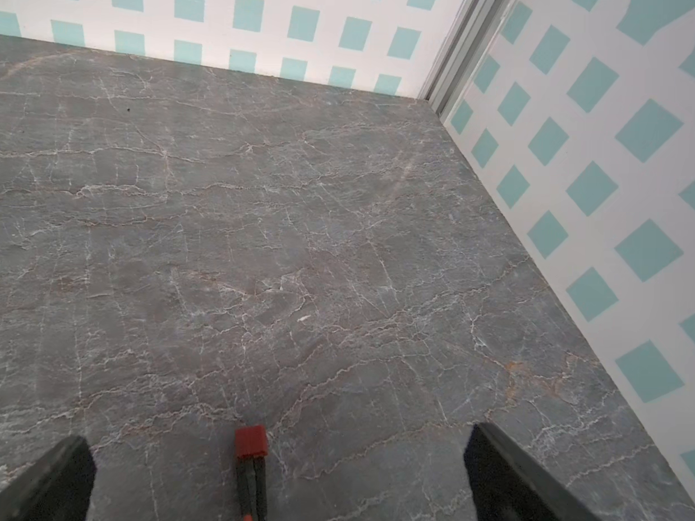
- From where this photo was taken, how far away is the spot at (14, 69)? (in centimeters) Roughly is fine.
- The camera is 27 cm from the spot at (14, 69).
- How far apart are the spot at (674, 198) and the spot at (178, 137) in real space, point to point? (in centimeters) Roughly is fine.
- Estimated: 35 cm.
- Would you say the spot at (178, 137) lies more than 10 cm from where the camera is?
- Yes
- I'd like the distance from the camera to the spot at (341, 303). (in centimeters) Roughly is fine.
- Roughly 24 cm.
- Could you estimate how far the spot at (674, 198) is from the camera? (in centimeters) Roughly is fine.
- 30 cm from the camera.
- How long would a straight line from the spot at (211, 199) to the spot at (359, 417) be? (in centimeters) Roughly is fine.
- Looks like 16 cm.
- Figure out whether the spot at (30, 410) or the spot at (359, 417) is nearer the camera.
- The spot at (30, 410).
